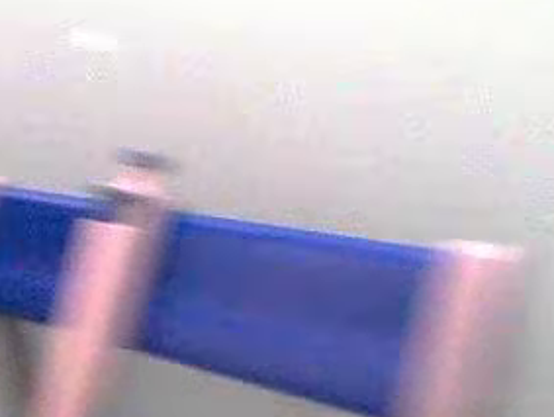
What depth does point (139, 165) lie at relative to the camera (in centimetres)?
34.6

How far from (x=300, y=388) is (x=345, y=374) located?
2.0 cm

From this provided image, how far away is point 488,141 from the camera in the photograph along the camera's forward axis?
0.407 meters

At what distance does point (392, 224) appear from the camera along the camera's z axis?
430 millimetres

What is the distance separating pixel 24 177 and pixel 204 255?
26.0cm

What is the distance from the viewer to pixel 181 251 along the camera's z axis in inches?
13.96

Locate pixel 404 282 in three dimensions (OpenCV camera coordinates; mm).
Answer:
(48, 29, 306)

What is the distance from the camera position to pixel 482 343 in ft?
0.932

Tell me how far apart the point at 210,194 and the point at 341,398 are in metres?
0.207

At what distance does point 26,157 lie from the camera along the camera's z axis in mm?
554

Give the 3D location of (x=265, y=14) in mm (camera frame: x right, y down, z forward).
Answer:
(-8, -110, 461)

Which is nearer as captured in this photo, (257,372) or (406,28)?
(257,372)

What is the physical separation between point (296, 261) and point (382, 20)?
6.37 inches

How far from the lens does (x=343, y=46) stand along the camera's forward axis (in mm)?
441

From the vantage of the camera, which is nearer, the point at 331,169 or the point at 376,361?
the point at 376,361

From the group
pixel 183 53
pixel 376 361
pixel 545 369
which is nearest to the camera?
pixel 376 361

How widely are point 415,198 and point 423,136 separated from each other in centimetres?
3.2

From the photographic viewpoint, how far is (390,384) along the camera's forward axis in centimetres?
29.9

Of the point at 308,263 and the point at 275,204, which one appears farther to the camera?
the point at 275,204

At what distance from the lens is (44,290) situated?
387 mm

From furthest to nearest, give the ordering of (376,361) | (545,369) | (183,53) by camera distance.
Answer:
(183,53) → (545,369) → (376,361)

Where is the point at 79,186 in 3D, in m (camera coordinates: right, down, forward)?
(-0.138, -0.016, 0.532)

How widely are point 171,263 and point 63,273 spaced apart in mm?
66
